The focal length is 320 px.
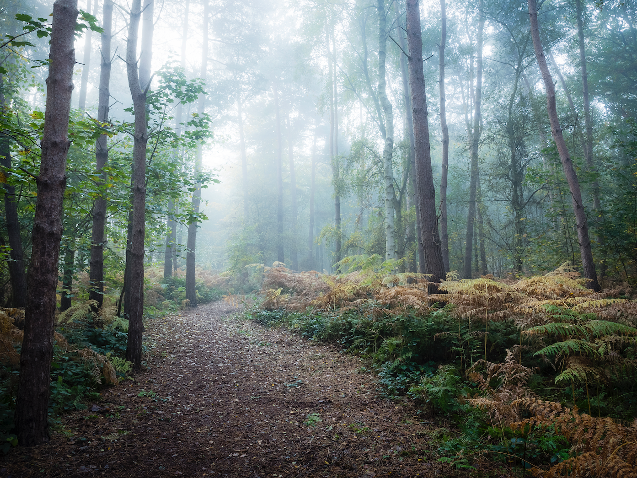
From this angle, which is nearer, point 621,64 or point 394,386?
point 394,386

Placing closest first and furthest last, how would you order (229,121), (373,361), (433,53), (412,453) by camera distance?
1. (412,453)
2. (373,361)
3. (433,53)
4. (229,121)

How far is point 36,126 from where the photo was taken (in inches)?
165

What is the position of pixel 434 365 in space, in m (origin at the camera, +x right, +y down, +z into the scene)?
(1.77, 1.92, 4.89)

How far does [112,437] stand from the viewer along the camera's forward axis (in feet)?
11.3

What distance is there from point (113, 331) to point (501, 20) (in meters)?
19.2

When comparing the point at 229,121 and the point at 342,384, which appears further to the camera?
the point at 229,121

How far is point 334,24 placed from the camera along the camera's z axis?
16452mm

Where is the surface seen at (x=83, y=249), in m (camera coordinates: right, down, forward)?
(-5.57, 0.25, 7.82)

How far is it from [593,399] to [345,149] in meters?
33.2

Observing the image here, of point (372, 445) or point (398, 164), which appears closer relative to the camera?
point (372, 445)

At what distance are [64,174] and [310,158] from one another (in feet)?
91.0

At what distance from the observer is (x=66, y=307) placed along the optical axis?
7638 mm

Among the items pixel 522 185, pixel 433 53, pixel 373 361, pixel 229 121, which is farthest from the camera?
pixel 229 121

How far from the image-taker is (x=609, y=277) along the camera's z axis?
9073 millimetres

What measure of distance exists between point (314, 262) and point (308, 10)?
18783 millimetres

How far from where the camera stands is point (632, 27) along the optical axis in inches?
678

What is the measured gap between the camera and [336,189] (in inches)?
619

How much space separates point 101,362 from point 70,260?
12.3 feet

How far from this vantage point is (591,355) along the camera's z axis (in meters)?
3.53

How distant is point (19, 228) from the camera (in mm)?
6657

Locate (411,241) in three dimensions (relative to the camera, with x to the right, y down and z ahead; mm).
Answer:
(4215, 117, 14510)

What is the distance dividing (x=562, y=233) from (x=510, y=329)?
30.6 ft
